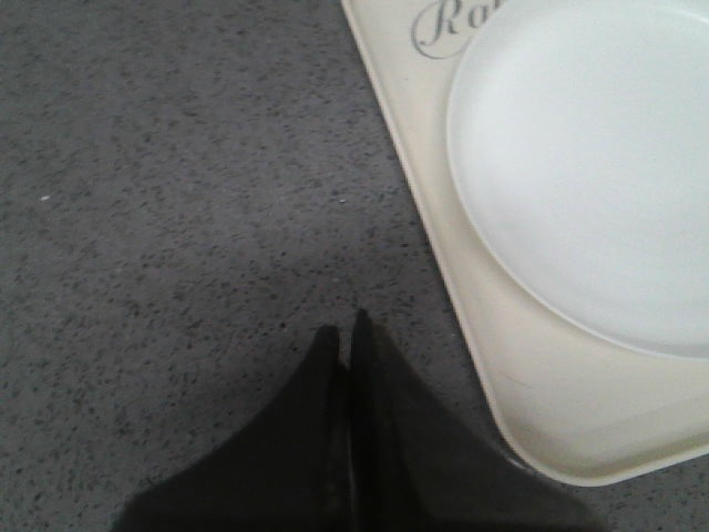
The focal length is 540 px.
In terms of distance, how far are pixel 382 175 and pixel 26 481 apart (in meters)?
0.197

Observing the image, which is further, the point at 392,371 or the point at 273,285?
the point at 273,285

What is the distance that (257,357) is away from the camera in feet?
0.760

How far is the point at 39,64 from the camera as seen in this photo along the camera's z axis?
0.927ft

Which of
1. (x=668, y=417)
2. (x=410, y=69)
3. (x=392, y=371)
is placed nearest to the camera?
(x=392, y=371)

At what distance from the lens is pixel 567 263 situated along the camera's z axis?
0.770 feet

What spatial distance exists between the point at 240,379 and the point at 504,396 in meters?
0.109

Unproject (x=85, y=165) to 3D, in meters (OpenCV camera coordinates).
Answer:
(-0.130, -0.036, 0.263)

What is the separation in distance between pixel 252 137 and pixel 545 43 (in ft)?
0.494

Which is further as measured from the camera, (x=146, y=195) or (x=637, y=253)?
(x=146, y=195)

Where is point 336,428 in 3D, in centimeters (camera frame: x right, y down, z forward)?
(-0.3, 3.0, 8.7)

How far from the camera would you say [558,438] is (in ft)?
0.704

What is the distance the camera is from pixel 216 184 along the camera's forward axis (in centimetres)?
25.8

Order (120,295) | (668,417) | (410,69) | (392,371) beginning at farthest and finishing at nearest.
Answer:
(410,69)
(120,295)
(668,417)
(392,371)

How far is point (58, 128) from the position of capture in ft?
0.887

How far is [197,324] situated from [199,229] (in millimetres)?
44

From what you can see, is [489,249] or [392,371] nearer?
[392,371]

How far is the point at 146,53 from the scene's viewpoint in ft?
0.927

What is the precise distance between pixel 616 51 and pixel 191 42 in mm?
213

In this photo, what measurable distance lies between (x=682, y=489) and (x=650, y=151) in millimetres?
143

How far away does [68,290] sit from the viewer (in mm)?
243

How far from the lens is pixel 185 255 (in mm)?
247

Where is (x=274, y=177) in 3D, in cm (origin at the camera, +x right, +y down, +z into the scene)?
(-3.9, -3.0, 25.8)
